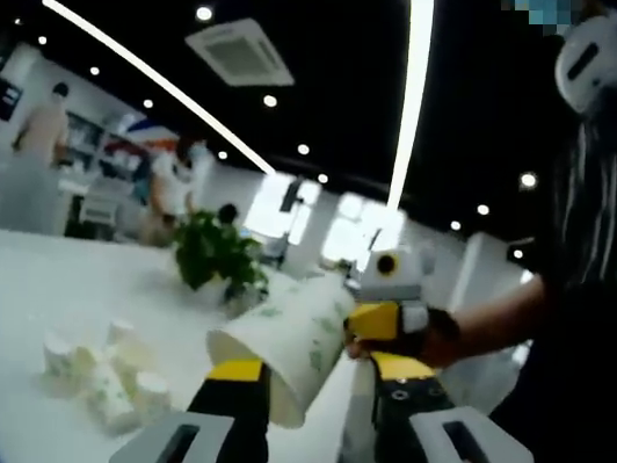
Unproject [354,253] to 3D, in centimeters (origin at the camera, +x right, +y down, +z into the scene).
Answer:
(103.9, 49.4, 552.1)

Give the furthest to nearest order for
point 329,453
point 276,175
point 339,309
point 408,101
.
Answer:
point 276,175 > point 408,101 > point 329,453 > point 339,309

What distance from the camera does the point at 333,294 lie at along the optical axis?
0.488 ft

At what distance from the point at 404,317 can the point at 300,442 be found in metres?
0.337

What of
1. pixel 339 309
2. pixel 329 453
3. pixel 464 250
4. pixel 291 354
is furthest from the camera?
pixel 464 250

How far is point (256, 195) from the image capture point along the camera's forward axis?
19.903 feet

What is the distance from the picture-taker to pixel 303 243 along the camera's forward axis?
19.226ft

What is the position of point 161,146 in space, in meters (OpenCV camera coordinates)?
(-3.406, -2.037, 4.793)

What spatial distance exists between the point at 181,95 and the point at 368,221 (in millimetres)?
4651

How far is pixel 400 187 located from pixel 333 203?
78.93 inches

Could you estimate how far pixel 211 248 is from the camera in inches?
28.30

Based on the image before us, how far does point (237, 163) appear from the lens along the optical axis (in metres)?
6.371

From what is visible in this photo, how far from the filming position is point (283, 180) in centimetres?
603.8

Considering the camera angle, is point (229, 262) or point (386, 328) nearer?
point (386, 328)

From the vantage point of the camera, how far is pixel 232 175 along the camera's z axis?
20.649ft

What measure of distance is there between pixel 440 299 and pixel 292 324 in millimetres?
5722

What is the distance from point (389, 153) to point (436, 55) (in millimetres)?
2345

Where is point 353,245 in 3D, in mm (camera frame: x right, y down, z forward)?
(1018, 312, 5571)

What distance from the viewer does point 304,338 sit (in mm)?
113

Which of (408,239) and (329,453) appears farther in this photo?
(408,239)

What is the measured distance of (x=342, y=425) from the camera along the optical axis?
393 millimetres

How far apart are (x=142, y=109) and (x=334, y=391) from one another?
6087 millimetres
